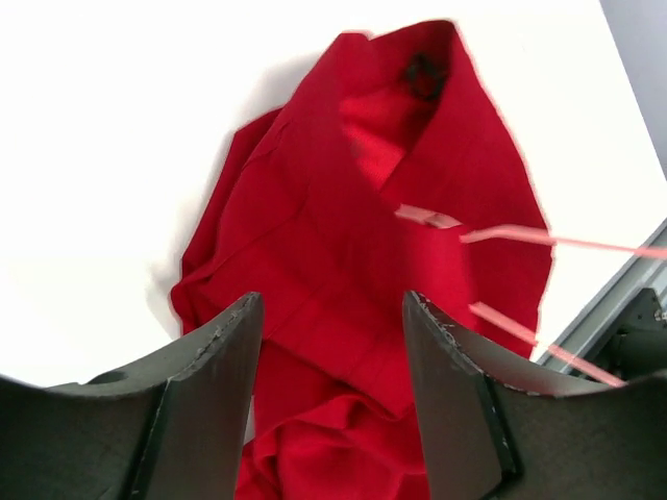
The fingertips would draw level with the red fabric seen at (299, 228) after a forward move of 9 cm.
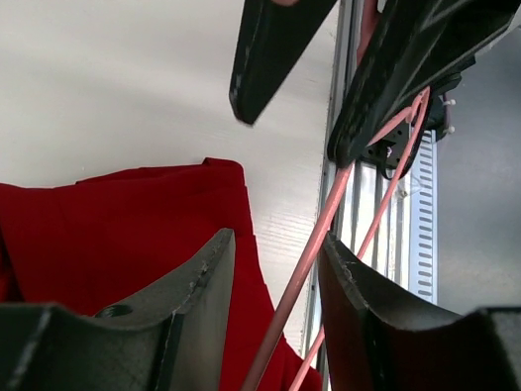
The fingertips would draw level with the red fabric seen at (80, 245) after a forward move of 10 cm.
